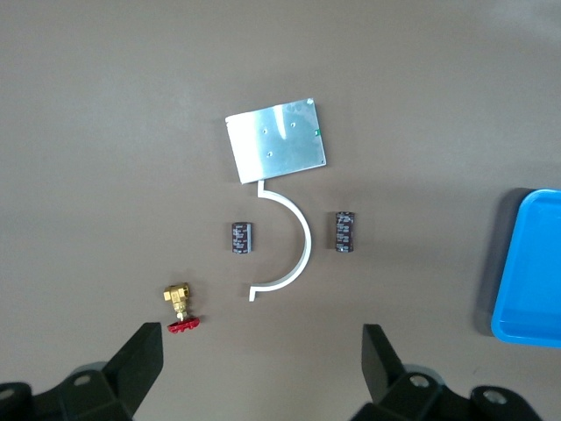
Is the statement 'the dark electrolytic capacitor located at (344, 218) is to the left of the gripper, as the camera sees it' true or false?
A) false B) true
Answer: A
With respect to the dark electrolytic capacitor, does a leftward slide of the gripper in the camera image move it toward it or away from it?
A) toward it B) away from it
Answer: B
